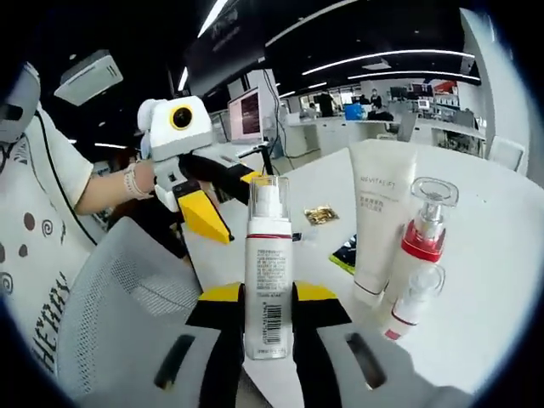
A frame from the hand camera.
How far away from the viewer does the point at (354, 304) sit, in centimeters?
18.8 cm
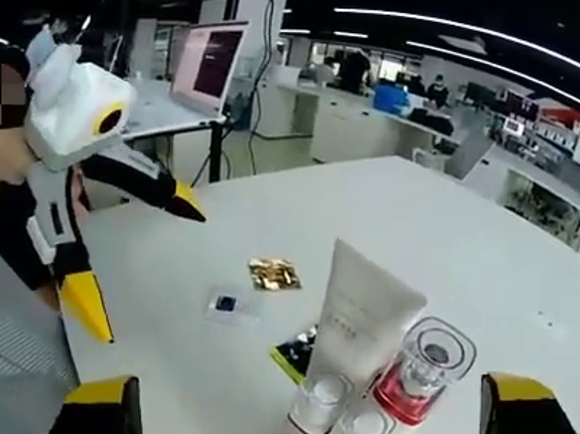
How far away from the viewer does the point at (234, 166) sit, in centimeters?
277.9 cm
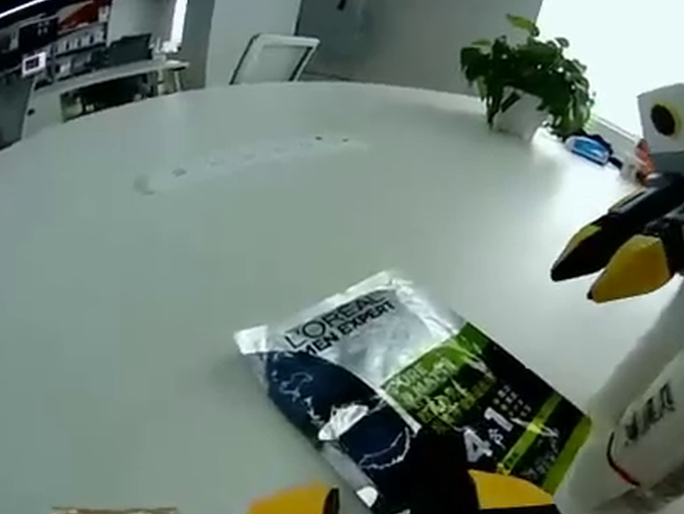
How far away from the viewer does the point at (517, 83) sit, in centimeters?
72.9 cm
